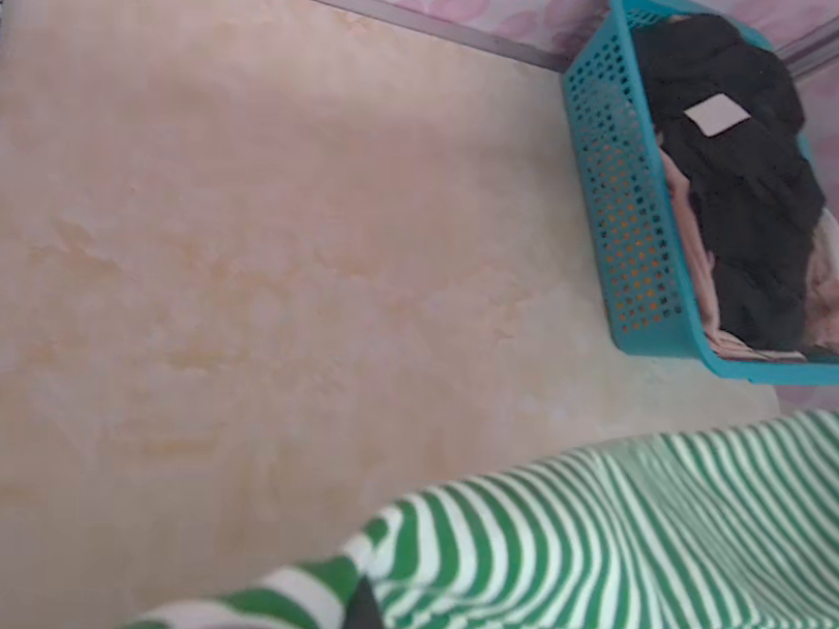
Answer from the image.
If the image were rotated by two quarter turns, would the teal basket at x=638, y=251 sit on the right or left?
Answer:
left
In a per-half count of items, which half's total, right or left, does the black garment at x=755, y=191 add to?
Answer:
right
